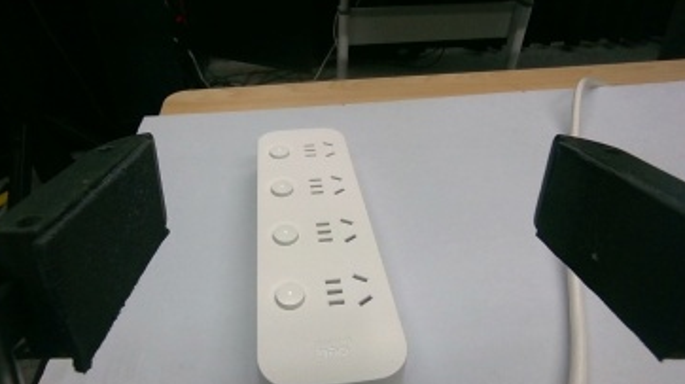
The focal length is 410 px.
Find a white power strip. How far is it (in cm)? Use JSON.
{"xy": [332, 341], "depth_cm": 18.3}
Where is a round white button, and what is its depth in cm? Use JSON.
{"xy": [284, 235], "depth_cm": 23.3}
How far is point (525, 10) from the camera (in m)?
1.672
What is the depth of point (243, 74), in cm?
198.5
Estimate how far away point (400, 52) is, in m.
2.126
